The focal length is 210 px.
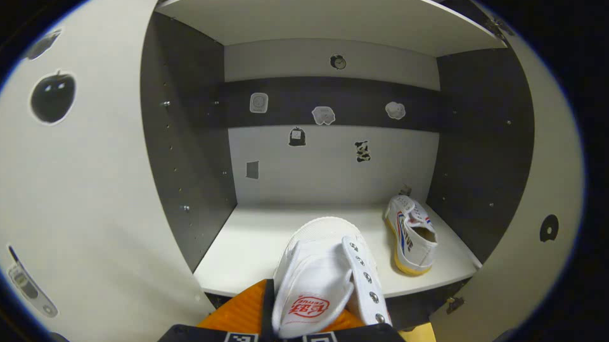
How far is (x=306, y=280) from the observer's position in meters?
0.12

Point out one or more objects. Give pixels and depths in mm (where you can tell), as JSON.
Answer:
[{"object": "white shoe", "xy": [318, 275], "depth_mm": 122}, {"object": "cabinet", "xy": [331, 18]}]

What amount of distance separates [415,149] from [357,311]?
443mm

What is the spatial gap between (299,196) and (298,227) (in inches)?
3.88

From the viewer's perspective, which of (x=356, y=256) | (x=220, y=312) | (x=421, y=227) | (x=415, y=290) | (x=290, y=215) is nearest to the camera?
(x=220, y=312)

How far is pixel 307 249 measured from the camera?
0.15 m

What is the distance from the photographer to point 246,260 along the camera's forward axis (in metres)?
0.30

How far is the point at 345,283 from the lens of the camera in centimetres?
11.1

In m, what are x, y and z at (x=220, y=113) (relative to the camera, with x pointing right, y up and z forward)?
(-0.161, 0.133, 0.362)

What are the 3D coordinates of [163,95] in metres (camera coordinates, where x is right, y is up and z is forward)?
(-0.159, 0.104, 0.179)

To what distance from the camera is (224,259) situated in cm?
29.1

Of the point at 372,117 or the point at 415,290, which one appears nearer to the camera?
the point at 415,290

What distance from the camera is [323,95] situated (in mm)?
386

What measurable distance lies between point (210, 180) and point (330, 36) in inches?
15.55

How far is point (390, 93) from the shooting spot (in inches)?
15.09

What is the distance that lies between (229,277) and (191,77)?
35.0cm

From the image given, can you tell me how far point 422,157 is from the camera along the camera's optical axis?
0.44 metres
